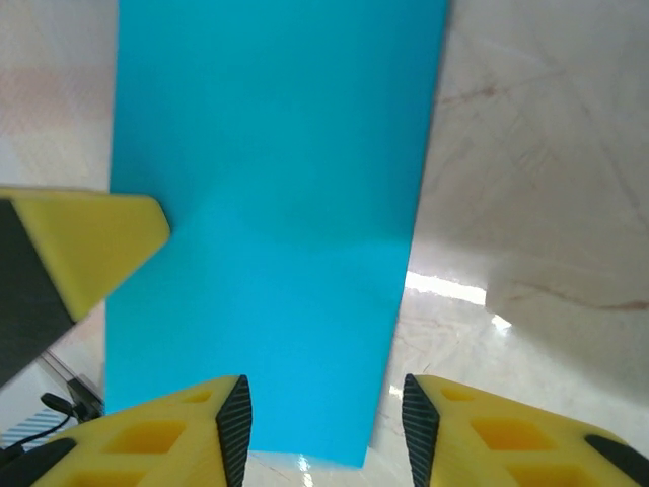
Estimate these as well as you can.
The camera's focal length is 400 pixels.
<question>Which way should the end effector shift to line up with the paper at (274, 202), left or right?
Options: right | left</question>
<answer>left</answer>
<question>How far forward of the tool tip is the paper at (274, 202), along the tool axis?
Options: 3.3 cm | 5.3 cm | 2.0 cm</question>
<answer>5.3 cm</answer>
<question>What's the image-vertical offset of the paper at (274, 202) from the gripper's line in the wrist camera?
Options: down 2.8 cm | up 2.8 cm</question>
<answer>up 2.8 cm</answer>
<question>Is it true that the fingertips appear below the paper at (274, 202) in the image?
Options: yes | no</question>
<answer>yes</answer>
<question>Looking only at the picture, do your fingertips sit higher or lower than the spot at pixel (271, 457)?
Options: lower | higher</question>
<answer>higher</answer>
